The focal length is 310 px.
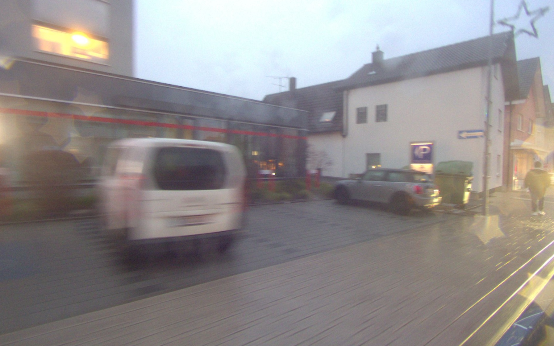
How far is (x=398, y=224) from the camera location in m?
7.90

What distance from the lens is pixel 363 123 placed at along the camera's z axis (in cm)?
1883

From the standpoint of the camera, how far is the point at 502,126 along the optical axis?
19722 mm

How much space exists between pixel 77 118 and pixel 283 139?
745 cm

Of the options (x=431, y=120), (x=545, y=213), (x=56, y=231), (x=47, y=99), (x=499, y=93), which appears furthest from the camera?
(x=499, y=93)

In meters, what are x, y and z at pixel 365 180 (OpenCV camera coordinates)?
(3.14, 0.26, 10.83)

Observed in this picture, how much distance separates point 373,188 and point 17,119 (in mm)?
11780

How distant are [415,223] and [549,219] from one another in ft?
16.8

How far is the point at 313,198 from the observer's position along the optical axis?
1240 cm

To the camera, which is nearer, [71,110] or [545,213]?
[71,110]

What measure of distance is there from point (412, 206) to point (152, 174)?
26.2 ft

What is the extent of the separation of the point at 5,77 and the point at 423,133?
57.0 feet

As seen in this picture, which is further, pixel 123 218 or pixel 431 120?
pixel 431 120

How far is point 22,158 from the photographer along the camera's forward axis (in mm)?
7109

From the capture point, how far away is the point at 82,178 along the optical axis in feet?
25.0

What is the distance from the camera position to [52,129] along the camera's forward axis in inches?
394

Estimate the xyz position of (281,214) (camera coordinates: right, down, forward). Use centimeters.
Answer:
(12, 113, 870)

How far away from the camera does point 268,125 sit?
15017mm

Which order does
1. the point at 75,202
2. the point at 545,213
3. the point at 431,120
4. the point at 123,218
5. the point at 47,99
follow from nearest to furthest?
the point at 123,218
the point at 75,202
the point at 47,99
the point at 545,213
the point at 431,120

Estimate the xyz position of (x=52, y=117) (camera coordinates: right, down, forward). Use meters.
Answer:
(-6.96, -1.66, 9.51)

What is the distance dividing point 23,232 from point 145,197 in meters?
3.53

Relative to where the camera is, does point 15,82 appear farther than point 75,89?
No

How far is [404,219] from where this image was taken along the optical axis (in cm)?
867
